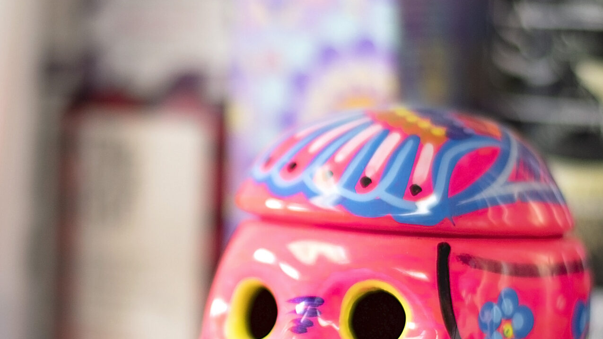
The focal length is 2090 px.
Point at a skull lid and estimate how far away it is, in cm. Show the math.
Position in the image: (406, 177)
Edge pixels: (251, 169), (559, 191)
Size in the image = √((559 - 251)² + (191 - 169)²) = 309 px
True size ≈ 7.4 cm
Distance = focal length · true size / size in the image = 2090 · 7.4 / 309 = 50.1 cm
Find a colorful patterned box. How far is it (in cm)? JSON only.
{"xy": [347, 23], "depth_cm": 61.9}
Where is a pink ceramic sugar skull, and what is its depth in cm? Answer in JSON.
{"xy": [391, 329], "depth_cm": 50.8}
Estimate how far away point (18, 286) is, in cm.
68.0
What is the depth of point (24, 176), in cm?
68.1
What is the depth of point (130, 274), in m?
0.671
